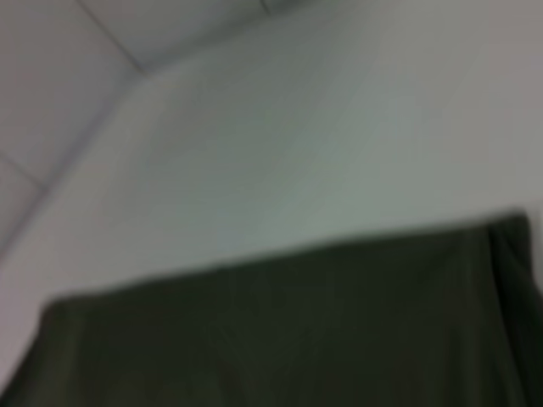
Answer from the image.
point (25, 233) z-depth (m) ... 0.965
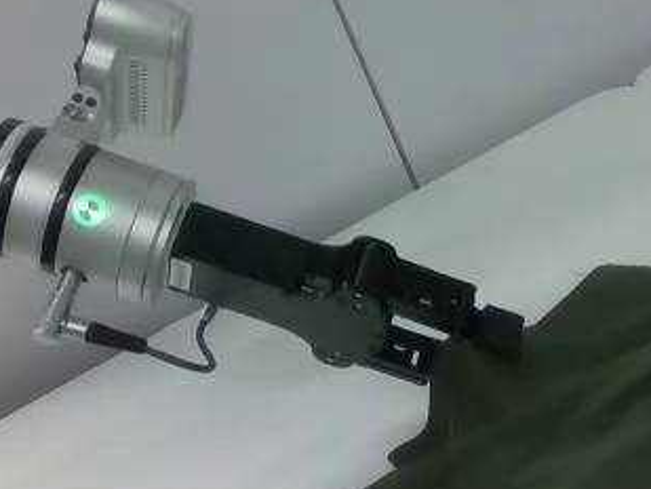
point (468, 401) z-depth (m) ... 0.574
